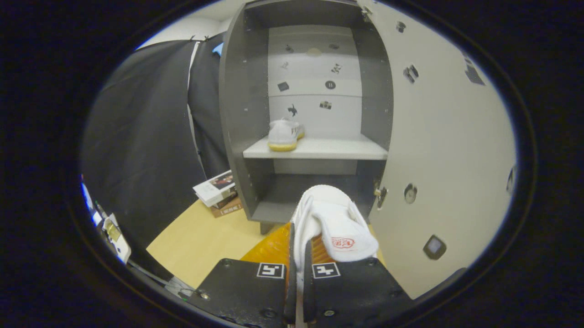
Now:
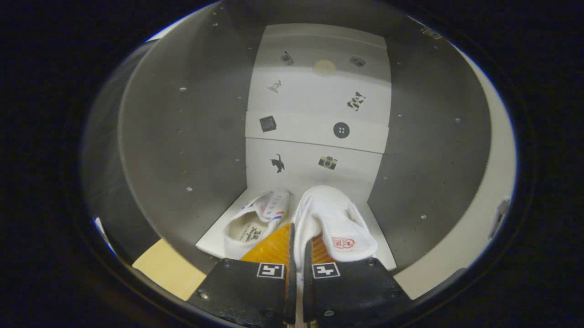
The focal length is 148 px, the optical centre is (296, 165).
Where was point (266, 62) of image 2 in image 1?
[276, 52]
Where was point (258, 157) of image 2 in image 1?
[278, 108]
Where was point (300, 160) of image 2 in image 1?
[307, 105]
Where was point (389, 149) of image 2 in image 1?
[364, 93]
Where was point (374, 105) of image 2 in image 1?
[348, 69]
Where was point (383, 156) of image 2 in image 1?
[362, 98]
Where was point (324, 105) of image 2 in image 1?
[316, 72]
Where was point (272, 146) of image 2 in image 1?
[287, 100]
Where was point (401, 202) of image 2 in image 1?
[376, 117]
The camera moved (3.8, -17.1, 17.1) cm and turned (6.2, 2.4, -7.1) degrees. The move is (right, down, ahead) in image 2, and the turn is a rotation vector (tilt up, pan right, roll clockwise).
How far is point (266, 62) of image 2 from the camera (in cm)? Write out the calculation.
Match in image 1: (276, 52)
Lens distortion: too large to triangulate
Estimated depth ≈ 26.0 cm
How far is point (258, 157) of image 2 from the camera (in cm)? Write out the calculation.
Match in image 1: (278, 108)
Lens distortion: too large to triangulate
Estimated depth ≈ 34.4 cm
